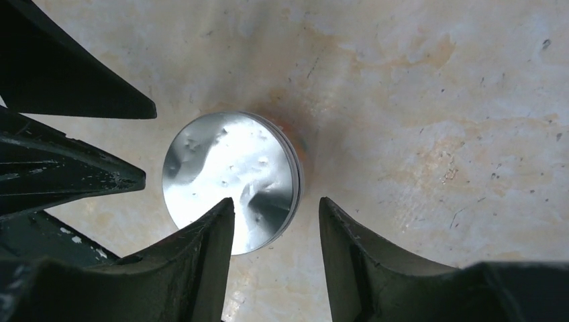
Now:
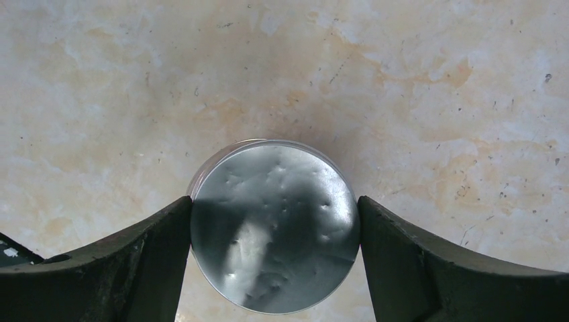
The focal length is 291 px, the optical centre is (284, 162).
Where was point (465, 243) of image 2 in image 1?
[455, 226]
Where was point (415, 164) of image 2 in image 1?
[398, 150]
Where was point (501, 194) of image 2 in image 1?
[493, 175]
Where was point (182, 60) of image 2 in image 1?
[175, 71]
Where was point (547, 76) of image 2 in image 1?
[546, 42]
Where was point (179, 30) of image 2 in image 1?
[169, 44]
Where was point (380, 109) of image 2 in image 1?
[359, 98]
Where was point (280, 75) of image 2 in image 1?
[261, 75]
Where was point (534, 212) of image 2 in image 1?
[532, 192]
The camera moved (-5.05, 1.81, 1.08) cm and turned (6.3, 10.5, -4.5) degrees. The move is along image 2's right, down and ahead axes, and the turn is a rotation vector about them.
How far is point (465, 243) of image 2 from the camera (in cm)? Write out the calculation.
In image 1: (455, 226)
Lens distortion: small
Corrected for the turn = (455, 226) rotated by (-6.3, -10.5, 4.5) degrees = (387, 264)
Disparity in x = 387 - 465 = -78 px
Pixels from centre = 387 - 284 = 103 px
Depth = (focal length * move right - pixels from centre * move ahead) / disparity = (291 * (-5.05) - 103 * 1.08) / (-78) = (-1469.55 - 111.24) / (-78) = -1580.79 / (-78) = 20.3 cm
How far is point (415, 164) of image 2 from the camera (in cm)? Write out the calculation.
In image 1: (398, 150)
Lens distortion: small
Corrected for the turn = (398, 150) rotated by (-6.3, -10.5, 4.5) degrees = (340, 188)
Disparity in x = 340 - 415 = -75 px
Pixels from centre = 340 - 284 = 56 px
Depth = (focal length * move right - pixels from centre * move ahead) / disparity = (291 * (-5.05) - 56 * 1.08) / (-75) = (-1469.55 - 60.48) / (-75) = -1530.03 / (-75) = 20.4 cm
